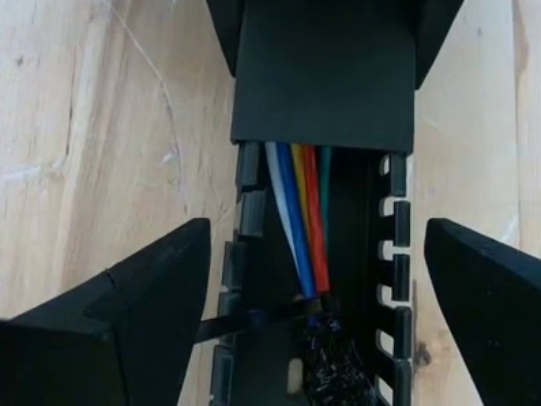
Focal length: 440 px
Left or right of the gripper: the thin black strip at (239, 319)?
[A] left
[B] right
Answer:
[A]
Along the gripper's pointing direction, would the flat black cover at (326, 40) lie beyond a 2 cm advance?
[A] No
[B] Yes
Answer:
[B]
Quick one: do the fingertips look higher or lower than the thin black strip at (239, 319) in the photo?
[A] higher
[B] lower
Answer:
[A]
